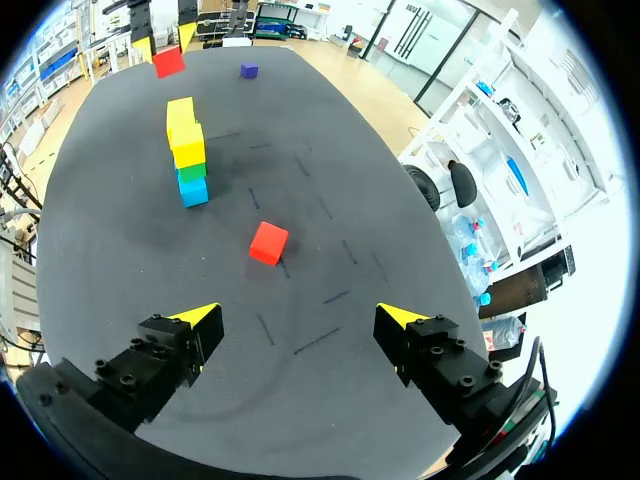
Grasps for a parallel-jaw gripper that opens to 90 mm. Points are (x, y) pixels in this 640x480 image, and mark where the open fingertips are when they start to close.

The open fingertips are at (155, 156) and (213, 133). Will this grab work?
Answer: Yes

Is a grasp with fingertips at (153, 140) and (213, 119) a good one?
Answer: Yes

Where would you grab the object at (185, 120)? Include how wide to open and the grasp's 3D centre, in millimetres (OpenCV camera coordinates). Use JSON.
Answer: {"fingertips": [[162, 148], [206, 136]], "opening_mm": 53, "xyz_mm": [-133, -100, 188]}

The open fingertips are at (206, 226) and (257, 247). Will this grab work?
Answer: No

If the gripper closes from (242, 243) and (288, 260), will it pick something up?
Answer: Yes

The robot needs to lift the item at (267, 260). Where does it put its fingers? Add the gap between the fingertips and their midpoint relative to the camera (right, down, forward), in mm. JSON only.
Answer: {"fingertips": [[245, 238], [289, 256]], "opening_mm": 52, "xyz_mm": [-41, 15, 223]}

